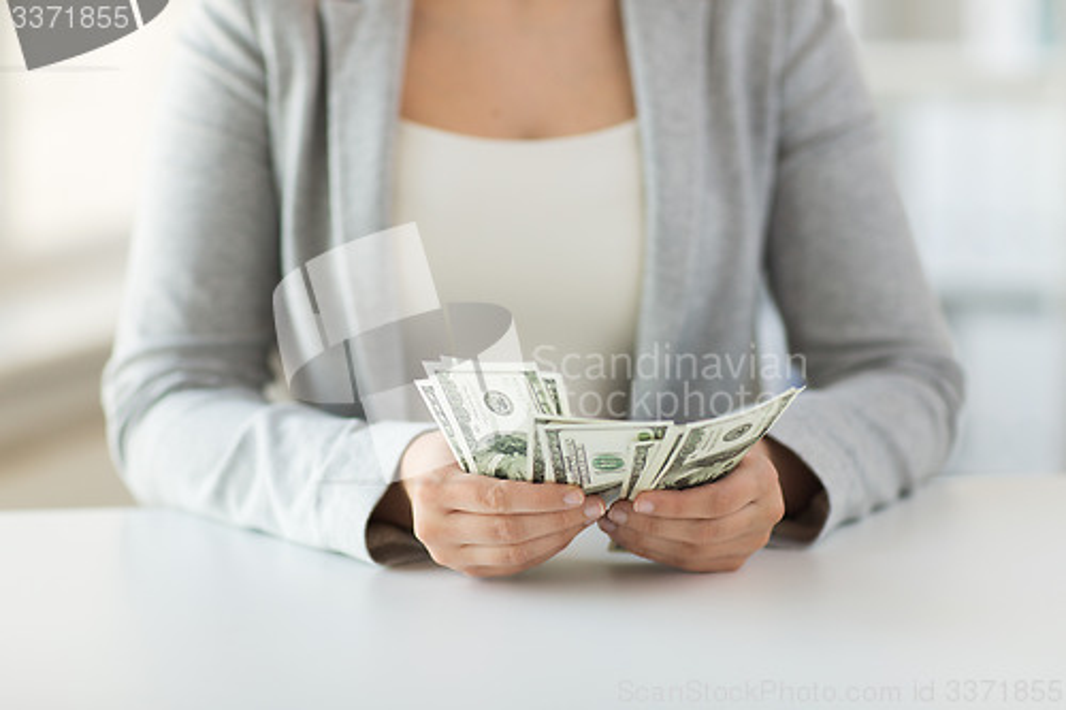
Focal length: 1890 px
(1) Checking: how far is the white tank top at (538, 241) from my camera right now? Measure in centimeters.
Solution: About 125.7 cm.
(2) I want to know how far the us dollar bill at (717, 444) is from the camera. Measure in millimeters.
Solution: About 1107 mm.
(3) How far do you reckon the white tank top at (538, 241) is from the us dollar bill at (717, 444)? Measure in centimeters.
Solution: About 22.3 cm.
